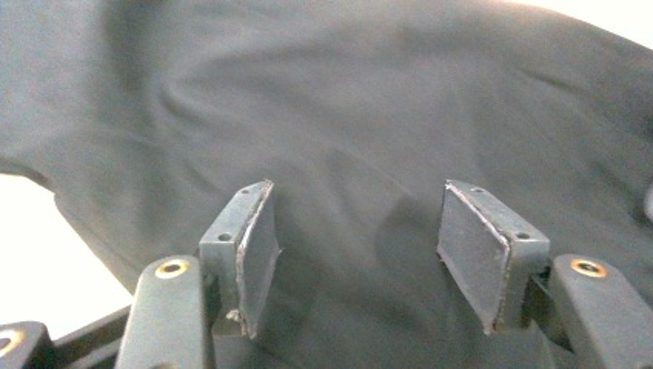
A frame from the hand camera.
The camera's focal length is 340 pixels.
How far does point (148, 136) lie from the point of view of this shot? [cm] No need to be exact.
Roughly 18 centimeters.

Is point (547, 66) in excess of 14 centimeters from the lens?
yes

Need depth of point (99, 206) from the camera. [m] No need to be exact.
Somewhere near 0.16 meters.

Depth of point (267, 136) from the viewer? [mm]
190 millimeters, roughly.

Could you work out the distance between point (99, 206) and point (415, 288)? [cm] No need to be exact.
Somewhere around 16 centimeters.

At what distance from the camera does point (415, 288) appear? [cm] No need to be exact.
Close to 16 centimeters.

